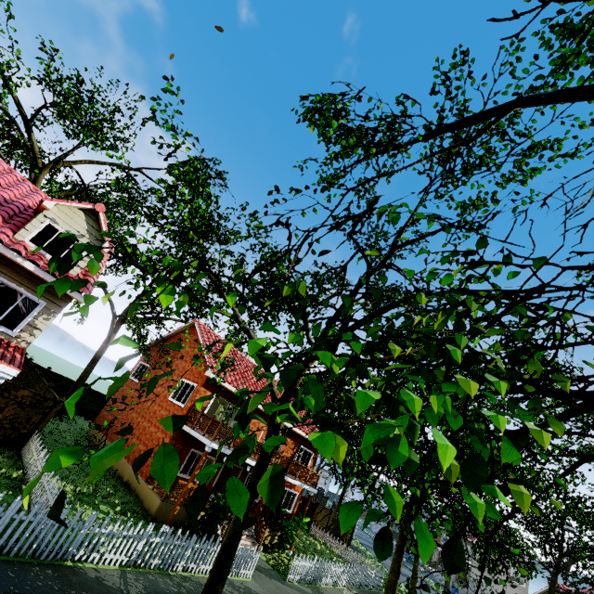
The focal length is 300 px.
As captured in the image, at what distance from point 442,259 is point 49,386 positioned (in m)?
20.3

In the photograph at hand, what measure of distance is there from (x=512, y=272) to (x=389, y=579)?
1992 centimetres

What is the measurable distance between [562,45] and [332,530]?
36038 mm

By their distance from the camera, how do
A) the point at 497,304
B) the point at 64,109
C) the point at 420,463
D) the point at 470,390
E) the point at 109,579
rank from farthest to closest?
the point at 64,109 > the point at 109,579 > the point at 497,304 > the point at 420,463 > the point at 470,390

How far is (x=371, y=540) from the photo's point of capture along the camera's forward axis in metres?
47.2

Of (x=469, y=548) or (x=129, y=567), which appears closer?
(x=129, y=567)

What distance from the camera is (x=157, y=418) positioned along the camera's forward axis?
17484mm

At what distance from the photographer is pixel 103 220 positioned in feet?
38.0

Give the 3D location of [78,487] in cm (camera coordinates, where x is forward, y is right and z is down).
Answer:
(1226, -902, 787)

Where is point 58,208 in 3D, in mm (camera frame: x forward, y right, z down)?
(10820, -8673, -3229)

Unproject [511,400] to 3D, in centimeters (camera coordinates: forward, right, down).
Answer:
(222, 161, 77)

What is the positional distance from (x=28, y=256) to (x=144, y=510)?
11.6 m

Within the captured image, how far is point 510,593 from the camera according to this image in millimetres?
39656

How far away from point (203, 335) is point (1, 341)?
1118 centimetres

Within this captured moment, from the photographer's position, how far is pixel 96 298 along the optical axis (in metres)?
1.57

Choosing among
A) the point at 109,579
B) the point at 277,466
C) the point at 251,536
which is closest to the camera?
the point at 277,466

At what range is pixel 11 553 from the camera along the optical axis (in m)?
7.36

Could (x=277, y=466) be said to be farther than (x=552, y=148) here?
No

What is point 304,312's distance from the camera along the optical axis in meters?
12.9

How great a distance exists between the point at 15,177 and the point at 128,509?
48.9ft

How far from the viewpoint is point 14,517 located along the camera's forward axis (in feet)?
24.3

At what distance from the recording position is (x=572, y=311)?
2.32 m

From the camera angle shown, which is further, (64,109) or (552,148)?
(64,109)
